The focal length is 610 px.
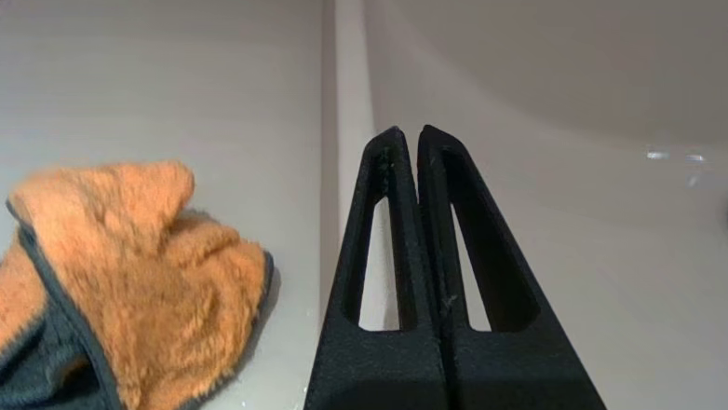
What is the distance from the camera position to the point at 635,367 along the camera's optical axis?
277 mm

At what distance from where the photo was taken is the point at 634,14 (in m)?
0.36

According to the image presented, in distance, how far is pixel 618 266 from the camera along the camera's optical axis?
1.045 feet

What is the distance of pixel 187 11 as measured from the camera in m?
0.42

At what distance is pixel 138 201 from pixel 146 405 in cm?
7.0

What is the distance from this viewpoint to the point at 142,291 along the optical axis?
0.629 feet

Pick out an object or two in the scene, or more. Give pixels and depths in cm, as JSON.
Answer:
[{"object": "towel", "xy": [120, 297], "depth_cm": 18.7}, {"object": "sink basin", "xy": [599, 110], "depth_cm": 39.9}, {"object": "bench", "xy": [134, 65], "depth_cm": 36.9}]

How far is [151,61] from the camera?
0.37 metres

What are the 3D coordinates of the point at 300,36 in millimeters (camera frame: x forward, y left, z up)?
(404, 43, 114)

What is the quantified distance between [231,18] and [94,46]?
3.61 inches

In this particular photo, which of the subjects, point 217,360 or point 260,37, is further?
point 260,37

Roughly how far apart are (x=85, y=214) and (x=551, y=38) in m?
0.29

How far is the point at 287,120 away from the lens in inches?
13.41

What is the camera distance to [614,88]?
390 mm

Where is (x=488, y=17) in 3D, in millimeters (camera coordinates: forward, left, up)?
(362, -75, 114)

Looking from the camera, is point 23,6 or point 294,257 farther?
point 23,6

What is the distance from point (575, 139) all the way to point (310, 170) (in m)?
0.19

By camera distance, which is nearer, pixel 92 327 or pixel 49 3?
pixel 92 327
